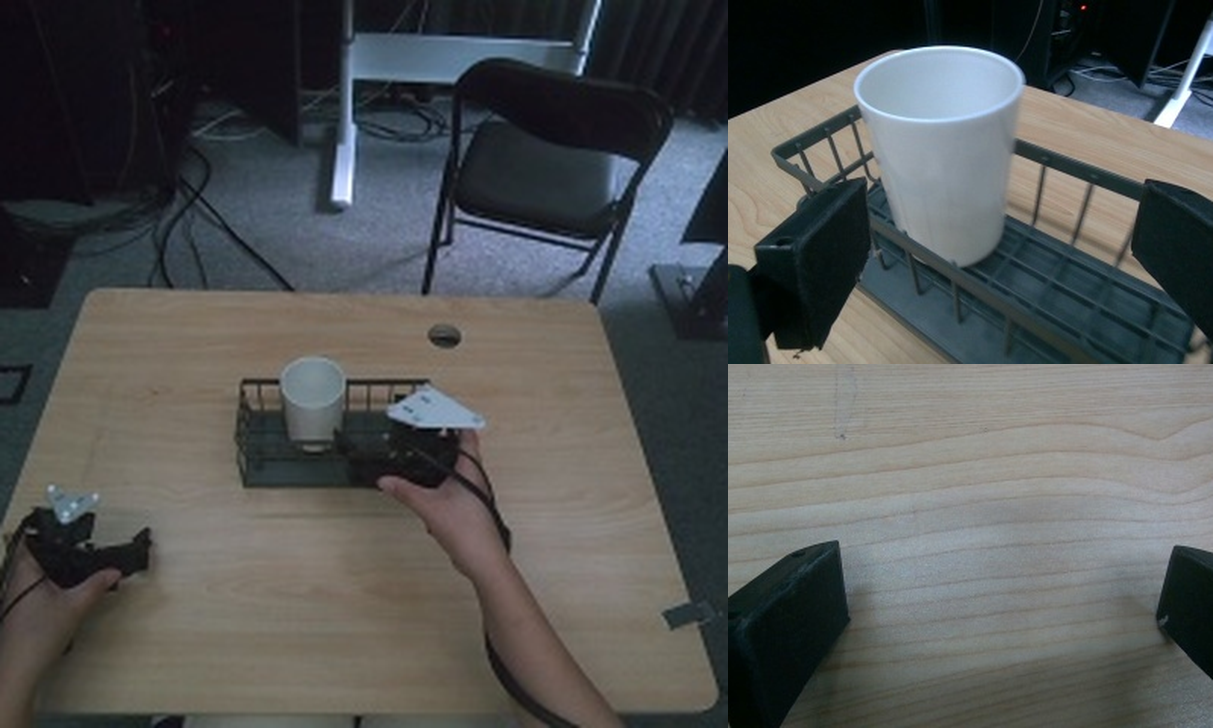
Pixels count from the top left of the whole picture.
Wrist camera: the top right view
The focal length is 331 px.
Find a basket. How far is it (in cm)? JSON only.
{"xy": [1071, 257], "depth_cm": 19.9}
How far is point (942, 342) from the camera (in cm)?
16.7
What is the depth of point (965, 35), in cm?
159.7
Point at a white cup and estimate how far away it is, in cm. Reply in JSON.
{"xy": [940, 143], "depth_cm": 12.6}
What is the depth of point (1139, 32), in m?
1.468
